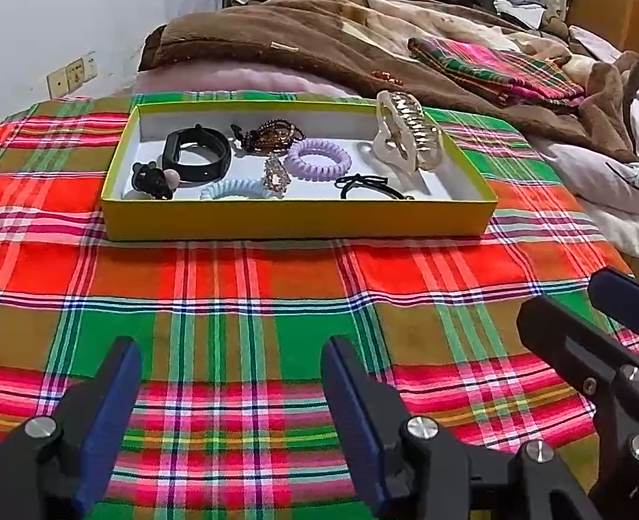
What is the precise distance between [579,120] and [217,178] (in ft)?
2.912

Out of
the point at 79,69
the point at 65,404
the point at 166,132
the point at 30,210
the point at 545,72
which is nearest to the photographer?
the point at 65,404

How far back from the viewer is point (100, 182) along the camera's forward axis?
0.955 ft

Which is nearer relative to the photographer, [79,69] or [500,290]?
[500,290]

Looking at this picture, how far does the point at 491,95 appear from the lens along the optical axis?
2.243 ft

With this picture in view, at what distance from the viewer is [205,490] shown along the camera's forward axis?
153 millimetres

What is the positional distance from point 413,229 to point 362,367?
0.657 ft

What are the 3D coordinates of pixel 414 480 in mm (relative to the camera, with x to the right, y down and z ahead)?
(21, 43, 73)

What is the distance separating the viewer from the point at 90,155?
1.045 ft

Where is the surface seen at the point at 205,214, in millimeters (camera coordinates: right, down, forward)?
(-69, -28, 248)

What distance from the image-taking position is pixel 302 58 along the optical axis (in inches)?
21.40

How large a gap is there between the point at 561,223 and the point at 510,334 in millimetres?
163

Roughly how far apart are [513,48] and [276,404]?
60.58 inches

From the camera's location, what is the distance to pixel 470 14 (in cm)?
156.6

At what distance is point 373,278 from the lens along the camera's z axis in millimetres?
260

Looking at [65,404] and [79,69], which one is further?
[79,69]

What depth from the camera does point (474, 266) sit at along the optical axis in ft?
0.937
